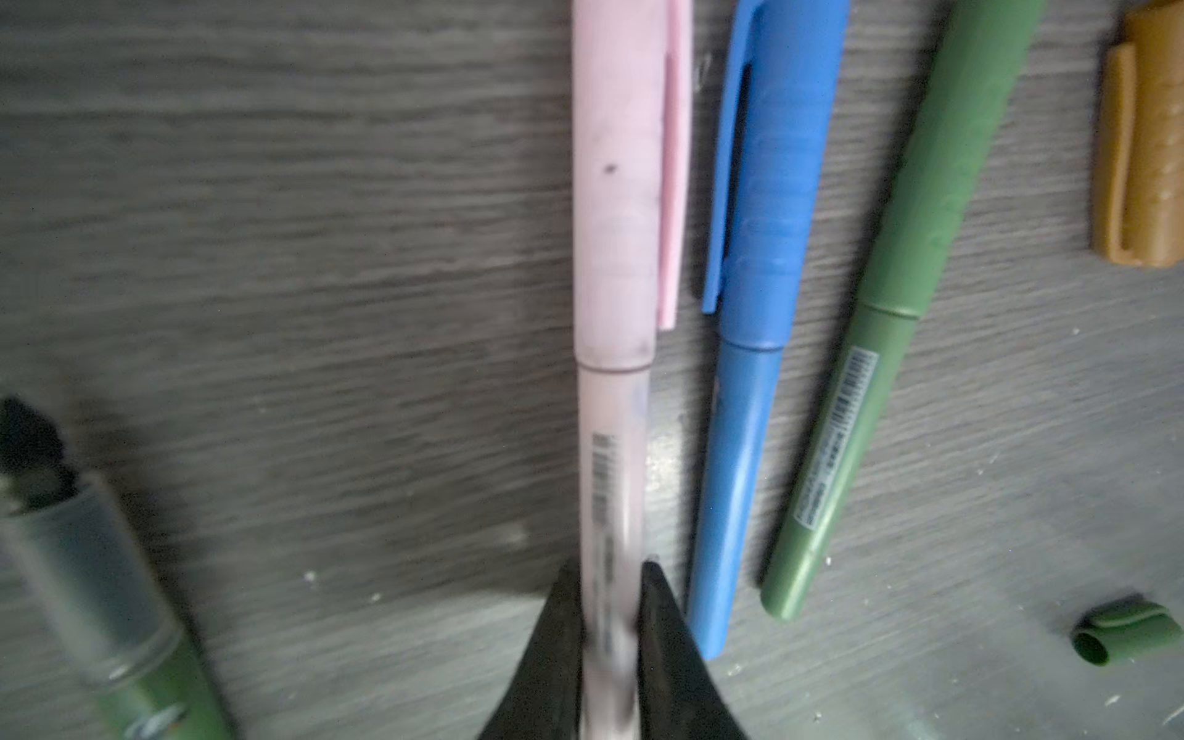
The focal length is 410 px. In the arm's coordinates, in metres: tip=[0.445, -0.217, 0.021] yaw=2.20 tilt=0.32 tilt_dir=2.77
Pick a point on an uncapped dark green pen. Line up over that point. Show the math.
Uncapped dark green pen: pixel (116, 628)
Spot straight below the gripper: (602, 592)
Gap right in the image ~ -0.081 m
Gap up in the image ~ 0.018 m, after correcting for the viewing angle (in raw pixels, the point is below the landing spot)
Image right, in the arm's axes = (cos(yaw), sin(yaw)) = (cos(2.20), sin(2.20)) = (-0.589, 0.808)
Image up, in the arm's axes = (-sin(yaw), cos(yaw)) = (-0.808, -0.589)
Move = gap right * image right + gap up * image up = -0.081 * (-0.589, 0.808) + 0.018 * (-0.808, -0.589) = (0.033, -0.076) m
Goal = tip + move = (0.445, -0.217) + (0.033, -0.076) = (0.478, -0.293) m
Length of the move = sqrt(0.033**2 + (-0.076)**2) = 0.083 m
Lined up to begin with (within 0.02 m)? 0.083 >= 0.02, so no
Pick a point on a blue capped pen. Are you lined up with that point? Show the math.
Blue capped pen: pixel (750, 384)
Spot straight below the gripper: (602, 592)
Gap right in the image ~ 0.027 m
Gap up in the image ~ 0.047 m
Image right, in the arm's axes = (cos(yaw), sin(yaw)) = (cos(2.20), sin(2.20)) = (-0.589, 0.808)
Image up, in the arm's axes = (-sin(yaw), cos(yaw)) = (-0.808, -0.589)
Move = gap right * image right + gap up * image up = 0.027 * (-0.589, 0.808) + 0.047 * (-0.808, -0.589) = (-0.054, -0.006) m
Goal = tip + move = (0.445, -0.217) + (-0.054, -0.006) = (0.391, -0.223) m
Length of the move = sqrt((-0.054)**2 + (-0.006)**2) = 0.054 m
Lined up (within 0.02 m)? 0.054 >= 0.02, so no
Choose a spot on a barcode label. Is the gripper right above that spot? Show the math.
Barcode label: pixel (839, 429)
Spot straight below the gripper: (602, 592)
Gap right in the image ~ 0.054 m
Gap up in the image ~ 0.034 m
Image right, in the arm's axes = (cos(yaw), sin(yaw)) = (cos(2.20), sin(2.20)) = (-0.589, 0.808)
Image up, in the arm's axes = (-sin(yaw), cos(yaw)) = (-0.808, -0.589)
Move = gap right * image right + gap up * image up = 0.054 * (-0.589, 0.808) + 0.034 * (-0.808, -0.589) = (-0.059, 0.024) m
Goal = tip + move = (0.445, -0.217) + (-0.059, 0.024) = (0.386, -0.193) m
Length of the move = sqrt((-0.059)**2 + 0.024**2) = 0.064 m
Lined up (within 0.02 m)? 0.064 >= 0.02, so no
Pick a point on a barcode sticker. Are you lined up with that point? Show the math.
Barcode sticker: pixel (602, 473)
Spot straight below the gripper: (602, 592)
Gap right in the image ~ -0.004 m
Gap up in the image ~ 0.037 m
Image right, in the arm's axes = (cos(yaw), sin(yaw)) = (cos(2.20), sin(2.20)) = (-0.589, 0.808)
Image up, in the arm's axes = (-sin(yaw), cos(yaw)) = (-0.808, -0.589)
Move = gap right * image right + gap up * image up = -0.004 * (-0.589, 0.808) + 0.037 * (-0.808, -0.589) = (-0.028, -0.025) m
Goal = tip + move = (0.445, -0.217) + (-0.028, -0.025) = (0.417, -0.242) m
Length of the move = sqrt((-0.028)**2 + (-0.025)**2) = 0.038 m
Lined up (within 0.02 m)? 0.038 >= 0.02, so no
